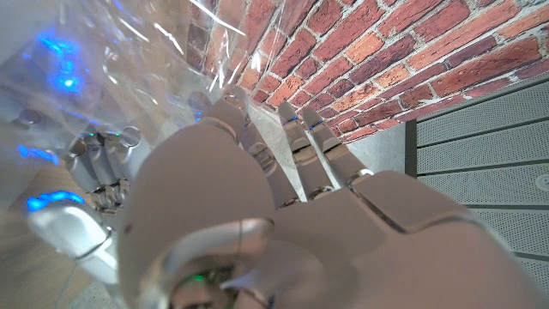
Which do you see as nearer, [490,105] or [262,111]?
[262,111]

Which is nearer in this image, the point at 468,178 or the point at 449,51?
the point at 449,51

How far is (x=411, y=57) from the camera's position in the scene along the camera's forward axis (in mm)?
504

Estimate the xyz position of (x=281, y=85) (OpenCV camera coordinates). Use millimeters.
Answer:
(43, -254, 712)

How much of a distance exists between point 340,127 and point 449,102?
1.241 feet

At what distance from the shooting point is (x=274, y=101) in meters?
0.81

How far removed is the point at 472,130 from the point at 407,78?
969 mm

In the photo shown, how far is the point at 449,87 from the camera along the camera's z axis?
0.56 meters

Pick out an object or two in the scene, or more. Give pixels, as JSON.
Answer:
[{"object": "cellophane", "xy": [103, 69]}]

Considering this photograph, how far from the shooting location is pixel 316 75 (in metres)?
0.63

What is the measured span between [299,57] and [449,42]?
361 millimetres

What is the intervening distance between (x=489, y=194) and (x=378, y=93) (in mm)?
906

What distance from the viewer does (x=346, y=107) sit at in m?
0.75

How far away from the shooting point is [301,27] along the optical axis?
19.67 inches

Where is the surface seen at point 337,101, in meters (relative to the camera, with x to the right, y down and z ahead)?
(0.257, -0.203, 0.728)

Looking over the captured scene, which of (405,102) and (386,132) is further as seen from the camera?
(386,132)

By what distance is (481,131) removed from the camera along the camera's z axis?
1092 millimetres

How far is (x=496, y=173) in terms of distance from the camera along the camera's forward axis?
3.225 ft
